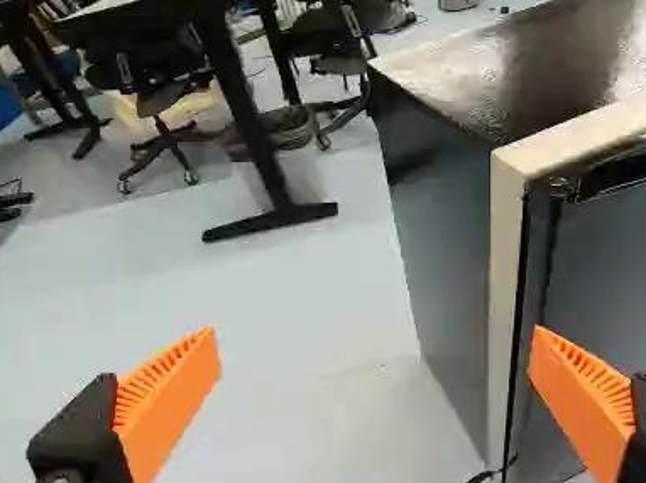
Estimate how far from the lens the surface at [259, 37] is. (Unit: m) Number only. 3.890
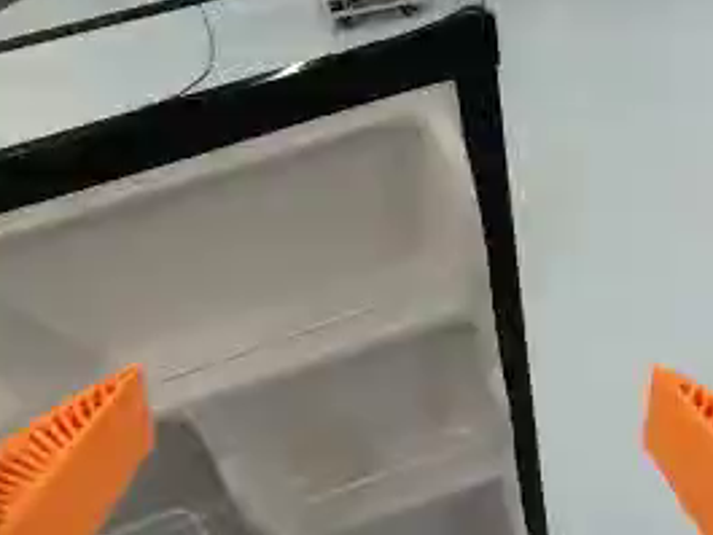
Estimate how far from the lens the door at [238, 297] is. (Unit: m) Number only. 0.440
